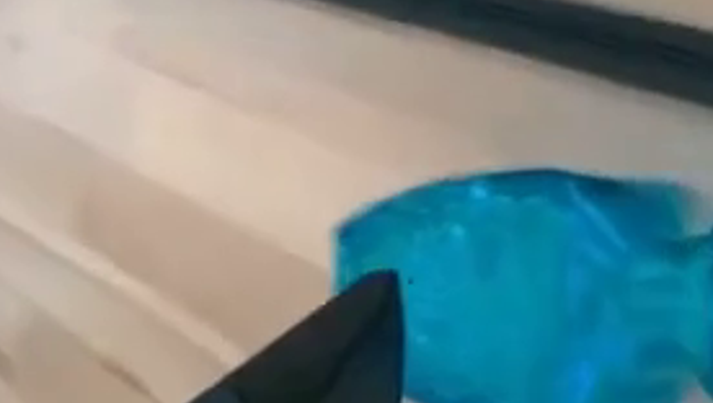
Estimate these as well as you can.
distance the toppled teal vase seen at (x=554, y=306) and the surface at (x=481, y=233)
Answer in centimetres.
Somewhere around 2.5 centimetres.
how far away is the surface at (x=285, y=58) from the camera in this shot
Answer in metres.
It's roughly 0.360 metres from the lens.
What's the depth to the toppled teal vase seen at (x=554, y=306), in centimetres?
Estimated at 20.3 centimetres.
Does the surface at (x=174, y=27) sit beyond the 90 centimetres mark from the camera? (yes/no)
no
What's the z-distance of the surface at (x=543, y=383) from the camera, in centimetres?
I'd estimate 20.3 centimetres.
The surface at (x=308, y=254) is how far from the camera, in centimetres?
34.8 centimetres or so.
